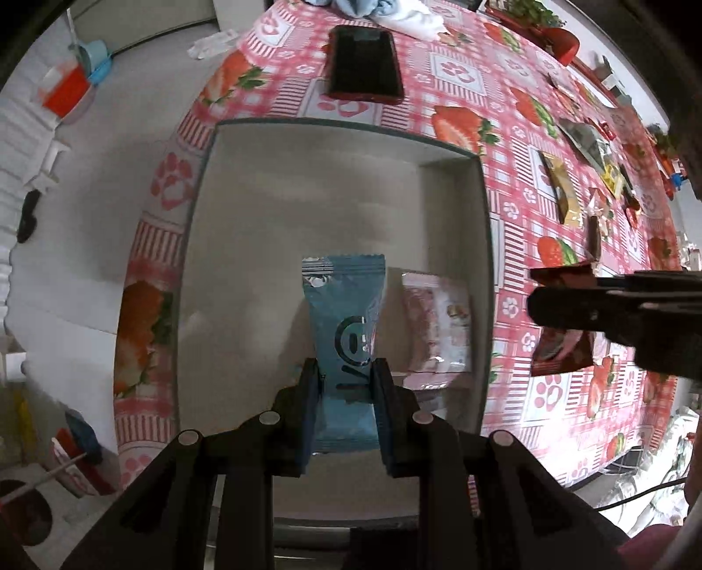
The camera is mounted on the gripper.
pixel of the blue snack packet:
(346, 324)
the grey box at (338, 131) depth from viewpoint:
6.9 in.
